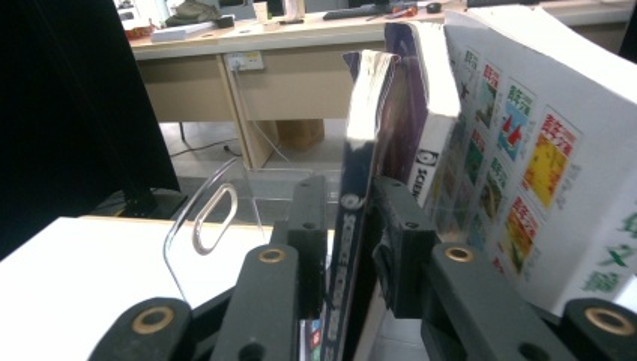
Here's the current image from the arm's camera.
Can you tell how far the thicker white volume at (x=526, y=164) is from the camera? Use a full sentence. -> Seen from the camera, the thicker white volume at (x=526, y=164) lies at a depth of 0.130 m.
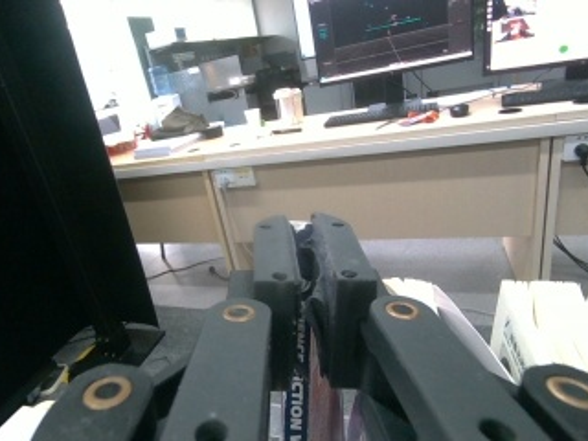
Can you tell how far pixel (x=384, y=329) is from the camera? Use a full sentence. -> Seen from the camera, pixel (x=384, y=329) lies at a depth of 0.068 m.
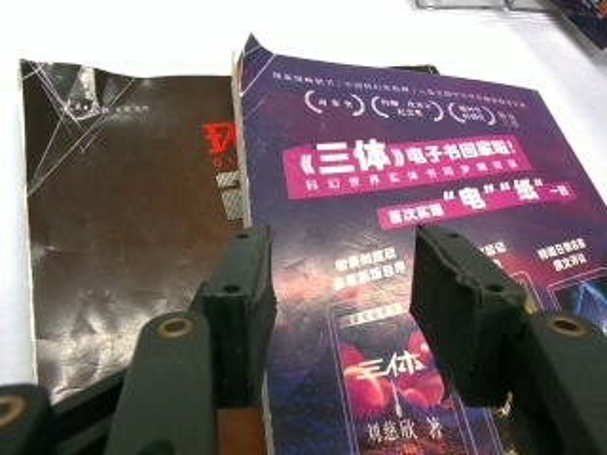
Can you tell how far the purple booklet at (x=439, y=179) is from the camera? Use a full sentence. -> Seen from the camera, the purple booklet at (x=439, y=179) lies at a depth of 0.184 m.
